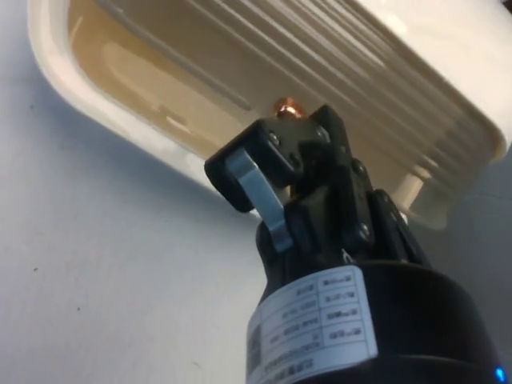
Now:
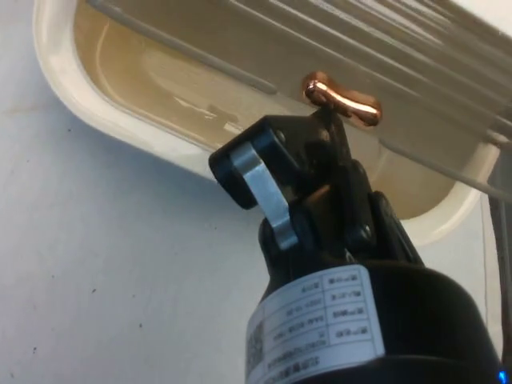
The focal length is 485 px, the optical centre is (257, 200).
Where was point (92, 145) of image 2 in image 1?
[47, 127]
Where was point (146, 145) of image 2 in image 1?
[121, 130]
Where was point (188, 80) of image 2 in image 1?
[149, 78]
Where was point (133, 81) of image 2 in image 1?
[96, 71]
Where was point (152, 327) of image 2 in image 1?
[86, 312]
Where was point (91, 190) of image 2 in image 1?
[41, 171]
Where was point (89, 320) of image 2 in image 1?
[22, 300]
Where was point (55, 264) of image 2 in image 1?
out of view
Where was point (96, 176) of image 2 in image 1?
[47, 158]
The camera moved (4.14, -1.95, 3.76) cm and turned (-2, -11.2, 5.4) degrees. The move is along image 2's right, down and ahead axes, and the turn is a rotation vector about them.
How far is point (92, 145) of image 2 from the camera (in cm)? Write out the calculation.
Match in image 1: (47, 127)
Lens distortion: small
Without the rotation = (47, 127) rotated by (2, 11.2, -5.4) degrees = (145, 129)
Parallax in x = 145 − 92 = 53 px
Pixels from centre = 145 − 257 = -112 px
Depth = (focal length × move right − pixels from centre × move ahead) / parallax = (485 × 4.14 − (-112) × 3.76) / 53 = (2007.9 − (-421.12)) / 53 = 2429.02 / 53 = 45.8 cm
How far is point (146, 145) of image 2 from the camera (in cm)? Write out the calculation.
Match in image 1: (121, 130)
Lens distortion: small
Without the rotation = (121, 130) rotated by (2, 11.2, -5.4) degrees = (212, 124)
Parallax in x = 212 − 146 = 66 px
Pixels from centre = 212 − 257 = -45 px
Depth = (focal length × move right − pixels from centre × move ahead) / parallax = (485 × 4.14 − (-45) × 3.76) / 66 = (2007.9 − (-169.2)) / 66 = 2177.1 / 66 = 33.0 cm
